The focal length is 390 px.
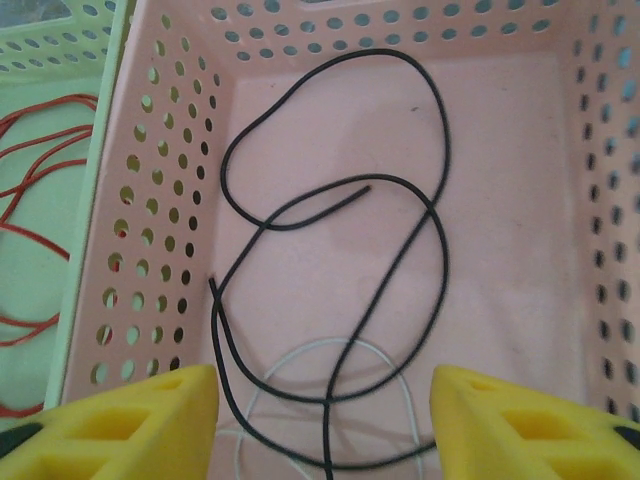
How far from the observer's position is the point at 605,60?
0.164 metres

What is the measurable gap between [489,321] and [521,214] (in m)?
0.056

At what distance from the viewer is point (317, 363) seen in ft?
0.658

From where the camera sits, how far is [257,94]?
0.244 m

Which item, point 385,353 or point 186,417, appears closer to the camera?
point 186,417

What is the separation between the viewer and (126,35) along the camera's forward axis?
17.5 centimetres

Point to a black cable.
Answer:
(445, 140)

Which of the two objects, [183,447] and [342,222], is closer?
[183,447]

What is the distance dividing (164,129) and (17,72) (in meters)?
0.175

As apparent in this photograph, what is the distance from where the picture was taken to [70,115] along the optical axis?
27.5 centimetres

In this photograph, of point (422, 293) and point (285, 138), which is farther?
point (285, 138)

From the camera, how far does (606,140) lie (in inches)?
6.40

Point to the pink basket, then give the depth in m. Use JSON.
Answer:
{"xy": [590, 200], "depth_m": 0.174}

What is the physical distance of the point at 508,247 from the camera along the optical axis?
0.193 meters

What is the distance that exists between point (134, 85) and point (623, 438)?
198 millimetres

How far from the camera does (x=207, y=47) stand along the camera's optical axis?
218 mm

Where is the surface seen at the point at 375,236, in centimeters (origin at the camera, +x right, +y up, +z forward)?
(2.7, 0.0, 20.9)

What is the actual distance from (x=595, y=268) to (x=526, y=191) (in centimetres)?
4.9

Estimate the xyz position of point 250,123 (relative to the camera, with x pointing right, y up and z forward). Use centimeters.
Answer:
(-4.5, 7.0, 24.1)
